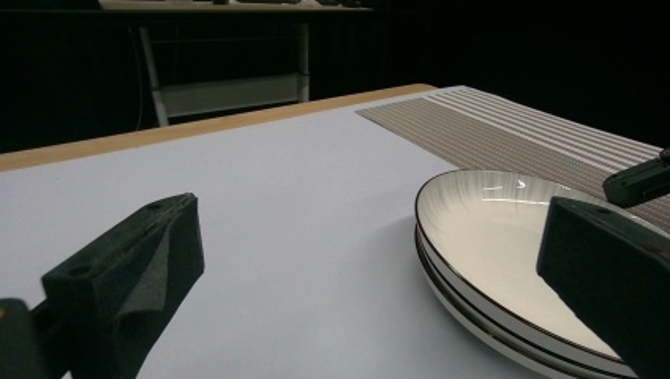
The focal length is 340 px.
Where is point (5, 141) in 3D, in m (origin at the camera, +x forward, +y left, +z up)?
(1.339, 1.296, 0.191)

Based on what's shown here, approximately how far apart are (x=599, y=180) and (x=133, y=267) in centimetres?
46.6

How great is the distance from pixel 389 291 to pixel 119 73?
5.383 feet

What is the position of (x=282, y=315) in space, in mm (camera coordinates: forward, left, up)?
(217, 34, -79)

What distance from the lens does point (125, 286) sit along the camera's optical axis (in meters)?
0.06

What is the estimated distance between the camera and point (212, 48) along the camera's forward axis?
5.229 feet

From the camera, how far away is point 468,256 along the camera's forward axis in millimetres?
249

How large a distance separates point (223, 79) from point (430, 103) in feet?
4.48

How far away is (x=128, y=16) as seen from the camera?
3.374ft

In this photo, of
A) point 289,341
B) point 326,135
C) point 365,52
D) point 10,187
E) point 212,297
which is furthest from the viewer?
point 365,52

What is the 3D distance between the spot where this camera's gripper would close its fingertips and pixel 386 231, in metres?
0.19

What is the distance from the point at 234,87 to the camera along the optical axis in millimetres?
1724

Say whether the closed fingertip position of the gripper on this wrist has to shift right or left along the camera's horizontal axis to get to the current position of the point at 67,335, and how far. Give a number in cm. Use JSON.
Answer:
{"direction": "left", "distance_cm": 5.3}

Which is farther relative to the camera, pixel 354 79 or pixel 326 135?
pixel 354 79

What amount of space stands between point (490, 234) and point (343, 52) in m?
1.93

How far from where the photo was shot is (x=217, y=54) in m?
1.62

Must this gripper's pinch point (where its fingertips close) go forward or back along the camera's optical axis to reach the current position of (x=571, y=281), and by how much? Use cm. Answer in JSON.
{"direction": "back", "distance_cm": 3.3}

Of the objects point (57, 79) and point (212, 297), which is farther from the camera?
point (57, 79)

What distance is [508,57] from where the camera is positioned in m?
1.06

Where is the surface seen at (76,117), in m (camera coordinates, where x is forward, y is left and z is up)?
(1.415, 1.076, 0.301)

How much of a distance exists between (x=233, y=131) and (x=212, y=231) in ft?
0.68

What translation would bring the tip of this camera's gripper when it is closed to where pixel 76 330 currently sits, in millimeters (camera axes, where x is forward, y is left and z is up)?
(-59, 51, -15)

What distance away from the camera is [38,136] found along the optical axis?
137.8cm

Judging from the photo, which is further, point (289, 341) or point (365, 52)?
point (365, 52)

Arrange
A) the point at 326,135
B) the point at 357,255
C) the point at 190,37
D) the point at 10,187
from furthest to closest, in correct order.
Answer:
the point at 190,37, the point at 326,135, the point at 10,187, the point at 357,255

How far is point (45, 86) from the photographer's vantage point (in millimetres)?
1322

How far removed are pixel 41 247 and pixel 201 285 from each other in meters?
0.13
